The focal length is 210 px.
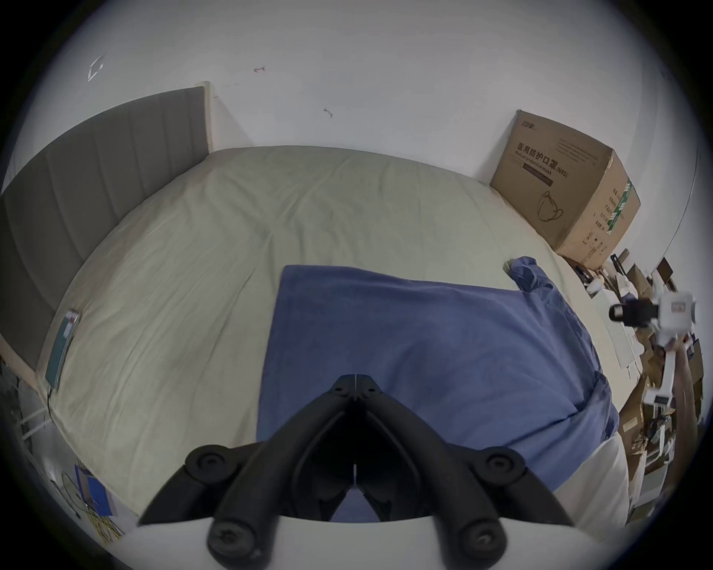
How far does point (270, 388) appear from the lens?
0.185 m

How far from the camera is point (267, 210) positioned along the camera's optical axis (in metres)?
0.390

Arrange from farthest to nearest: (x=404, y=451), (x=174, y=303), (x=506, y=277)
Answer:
(x=506, y=277), (x=174, y=303), (x=404, y=451)

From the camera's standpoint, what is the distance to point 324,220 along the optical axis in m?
0.389

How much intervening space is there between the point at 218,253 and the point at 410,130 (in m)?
0.967

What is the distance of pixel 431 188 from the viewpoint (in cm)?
62.7

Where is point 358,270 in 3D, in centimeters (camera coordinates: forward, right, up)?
(31.0, 0.2, 2.2)

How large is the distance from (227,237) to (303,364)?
0.267 m

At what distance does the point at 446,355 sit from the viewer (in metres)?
0.239

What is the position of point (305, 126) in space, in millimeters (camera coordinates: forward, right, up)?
(768, -237, 730)

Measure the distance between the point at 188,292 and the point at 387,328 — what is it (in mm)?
280

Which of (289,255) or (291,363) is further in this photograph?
(289,255)

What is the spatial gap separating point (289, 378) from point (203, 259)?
23.9cm

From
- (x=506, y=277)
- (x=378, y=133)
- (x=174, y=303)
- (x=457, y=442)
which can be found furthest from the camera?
(x=378, y=133)

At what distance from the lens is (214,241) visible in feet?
1.025

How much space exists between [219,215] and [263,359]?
33.4cm

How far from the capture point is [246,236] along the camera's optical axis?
328mm

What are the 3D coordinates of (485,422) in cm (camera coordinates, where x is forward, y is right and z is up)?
(17.9, 14.7, -15.7)

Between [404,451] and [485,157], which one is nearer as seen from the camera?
[404,451]

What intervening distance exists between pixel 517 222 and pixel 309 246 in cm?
77.4

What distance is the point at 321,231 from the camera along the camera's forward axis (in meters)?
0.367

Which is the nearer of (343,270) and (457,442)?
(457,442)

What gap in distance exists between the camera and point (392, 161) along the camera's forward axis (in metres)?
0.785
